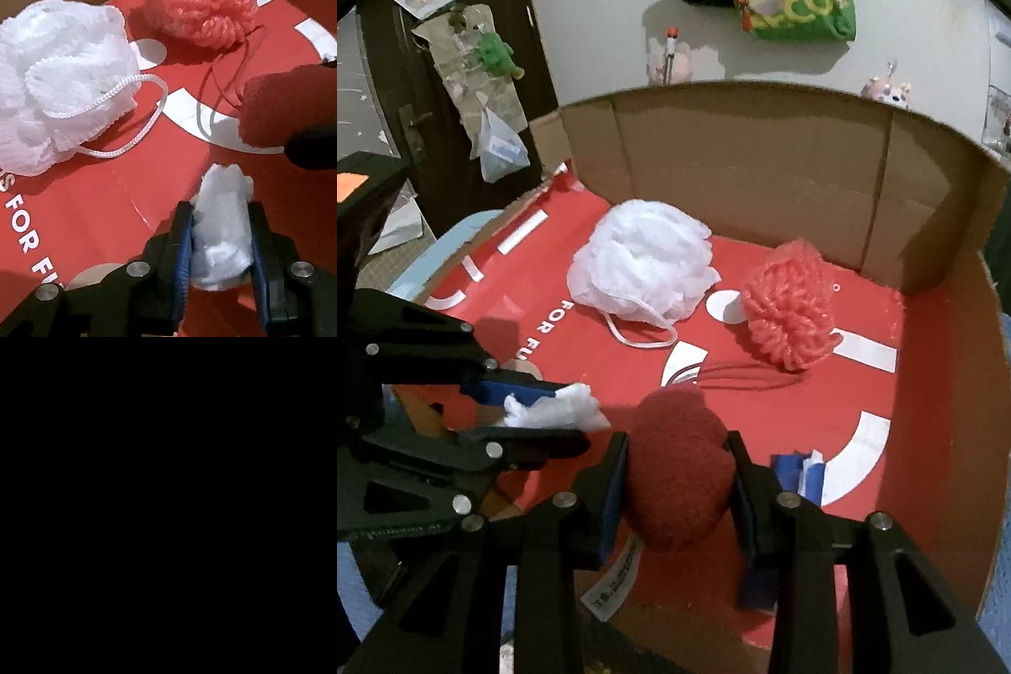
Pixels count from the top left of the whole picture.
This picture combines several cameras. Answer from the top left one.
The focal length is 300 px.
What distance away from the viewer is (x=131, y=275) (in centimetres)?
7.9

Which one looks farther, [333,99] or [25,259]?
[25,259]

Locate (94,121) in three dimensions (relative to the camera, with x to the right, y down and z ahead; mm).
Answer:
(-34, -21, 134)

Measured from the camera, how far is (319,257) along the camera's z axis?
4.81 inches

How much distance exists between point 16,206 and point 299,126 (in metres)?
0.153

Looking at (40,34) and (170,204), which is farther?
(170,204)

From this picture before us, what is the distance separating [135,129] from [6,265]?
0.107 meters

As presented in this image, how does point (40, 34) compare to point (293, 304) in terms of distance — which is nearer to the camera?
point (293, 304)

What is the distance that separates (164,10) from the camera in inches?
6.42

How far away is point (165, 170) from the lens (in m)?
0.154

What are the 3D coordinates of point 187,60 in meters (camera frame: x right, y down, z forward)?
(0.011, -0.069, 0.184)

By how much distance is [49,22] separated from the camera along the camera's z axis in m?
0.117

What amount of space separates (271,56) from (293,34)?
31 mm

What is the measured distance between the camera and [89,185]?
6.16 inches

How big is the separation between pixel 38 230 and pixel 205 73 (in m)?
0.135

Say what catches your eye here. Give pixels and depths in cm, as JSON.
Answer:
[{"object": "white bath pouf", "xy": [55, 87], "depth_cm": 12.2}, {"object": "white fluffy wad", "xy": [225, 219], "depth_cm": 9.9}, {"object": "coral pouf", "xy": [201, 4], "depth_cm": 15.4}]

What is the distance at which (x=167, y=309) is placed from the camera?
71mm

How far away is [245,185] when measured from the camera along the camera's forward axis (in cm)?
11.2
